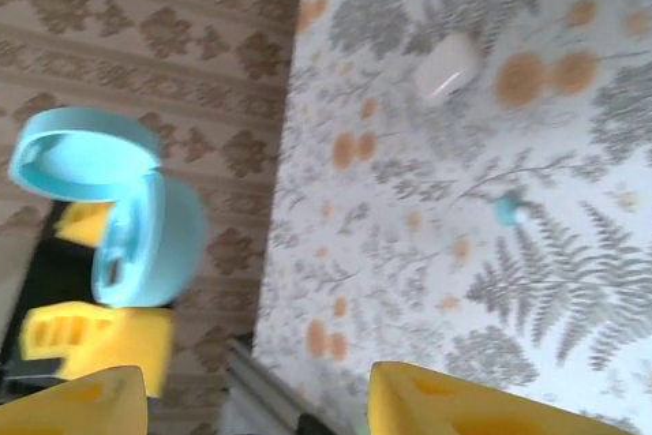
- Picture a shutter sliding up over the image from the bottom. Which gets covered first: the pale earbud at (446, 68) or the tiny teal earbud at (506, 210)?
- the tiny teal earbud
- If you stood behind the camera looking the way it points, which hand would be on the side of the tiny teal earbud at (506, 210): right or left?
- right
